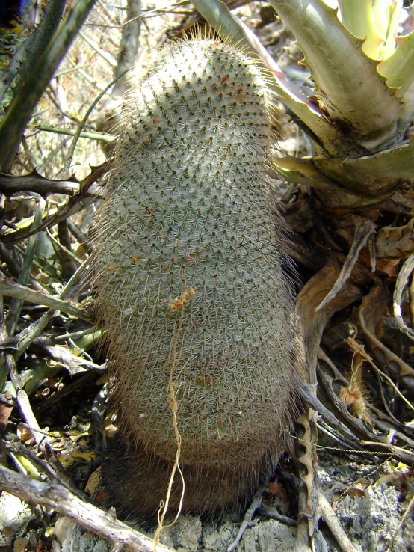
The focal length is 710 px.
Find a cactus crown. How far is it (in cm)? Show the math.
Pixel: (200, 249)
Edge pixels: (189, 43), (204, 466)
Span in pixels = √((204 - 189)² + (466 - 43)²) = 423 px
Real span ≈ 23.0 cm
Depth = focal length · real span / span in pixels = 710 · 23.0 / 423 = 38.6 cm
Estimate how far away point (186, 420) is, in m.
0.376
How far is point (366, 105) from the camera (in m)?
0.423
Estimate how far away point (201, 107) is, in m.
0.389
